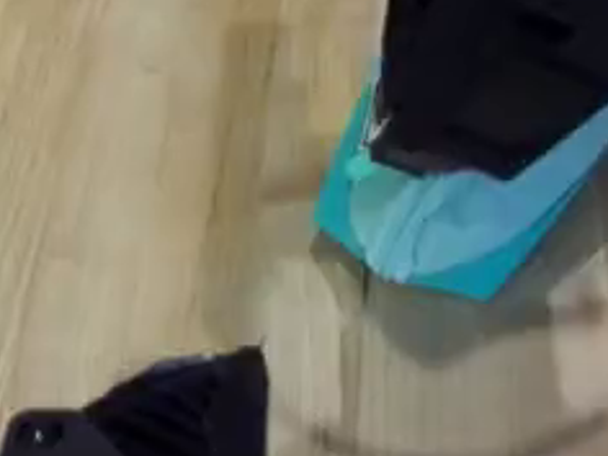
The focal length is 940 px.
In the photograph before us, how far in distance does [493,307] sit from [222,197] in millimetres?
120

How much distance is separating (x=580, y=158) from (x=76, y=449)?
0.252 m

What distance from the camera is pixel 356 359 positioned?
0.347 metres

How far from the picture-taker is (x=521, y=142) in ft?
0.809

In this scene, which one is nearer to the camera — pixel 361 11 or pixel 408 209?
pixel 408 209

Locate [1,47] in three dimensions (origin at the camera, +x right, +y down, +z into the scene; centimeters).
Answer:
(-14.5, -8.6, 45.2)

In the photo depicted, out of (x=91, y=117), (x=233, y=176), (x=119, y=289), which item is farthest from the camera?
(x=91, y=117)

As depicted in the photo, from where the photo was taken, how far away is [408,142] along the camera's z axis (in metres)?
0.253

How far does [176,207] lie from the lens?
0.393 metres

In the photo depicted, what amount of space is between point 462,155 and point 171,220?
169 mm

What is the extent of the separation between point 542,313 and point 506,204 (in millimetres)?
46

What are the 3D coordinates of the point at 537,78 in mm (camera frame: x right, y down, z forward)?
(54, -34, 224)

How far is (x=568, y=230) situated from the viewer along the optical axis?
36.8 cm

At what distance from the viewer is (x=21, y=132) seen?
0.423m

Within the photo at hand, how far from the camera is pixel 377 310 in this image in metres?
0.358

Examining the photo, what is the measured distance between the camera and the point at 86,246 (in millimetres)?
387

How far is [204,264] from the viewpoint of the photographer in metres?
0.377

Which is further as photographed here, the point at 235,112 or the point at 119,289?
the point at 235,112

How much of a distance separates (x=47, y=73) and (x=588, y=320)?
0.870 ft

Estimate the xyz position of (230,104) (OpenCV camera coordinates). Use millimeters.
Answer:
(-33, -54, 419)

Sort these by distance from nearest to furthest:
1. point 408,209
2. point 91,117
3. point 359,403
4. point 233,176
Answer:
1. point 408,209
2. point 359,403
3. point 233,176
4. point 91,117

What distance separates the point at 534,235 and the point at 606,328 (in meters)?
0.043
